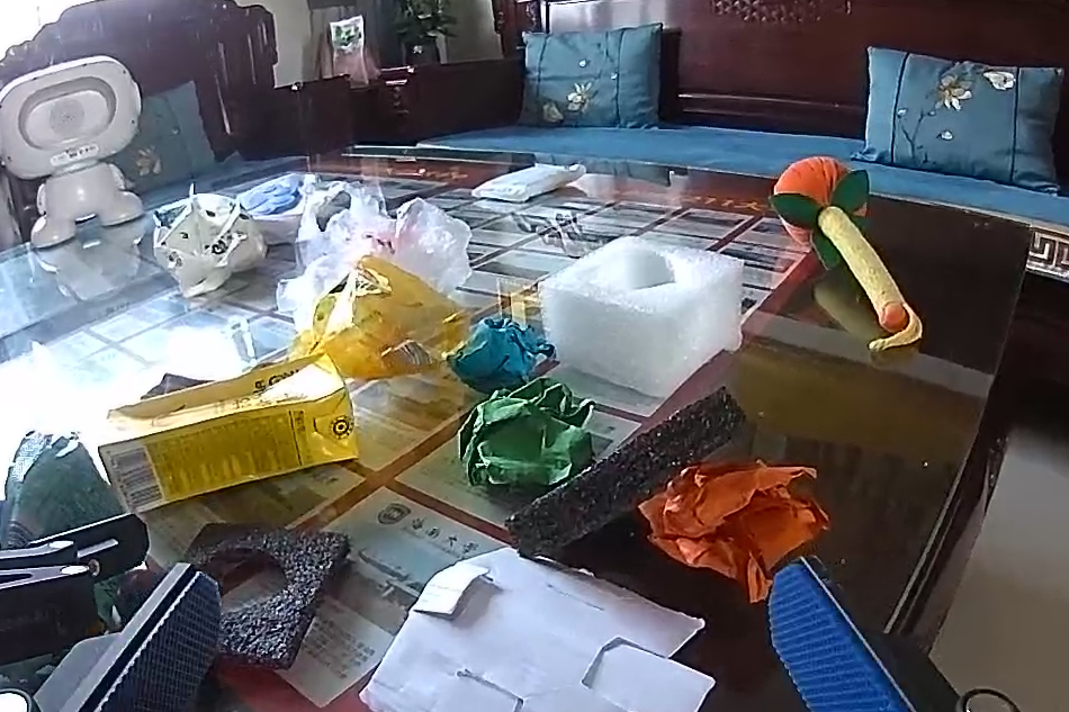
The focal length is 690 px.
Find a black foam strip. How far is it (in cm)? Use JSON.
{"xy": [628, 474], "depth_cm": 21.0}
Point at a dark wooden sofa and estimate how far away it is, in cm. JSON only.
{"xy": [808, 69], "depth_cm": 154.9}
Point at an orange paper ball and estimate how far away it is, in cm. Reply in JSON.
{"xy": [729, 519], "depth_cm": 21.1}
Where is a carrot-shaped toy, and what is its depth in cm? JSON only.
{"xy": [842, 249], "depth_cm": 46.1}
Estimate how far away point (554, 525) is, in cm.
21.7
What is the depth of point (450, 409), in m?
0.360
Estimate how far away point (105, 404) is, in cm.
40.9
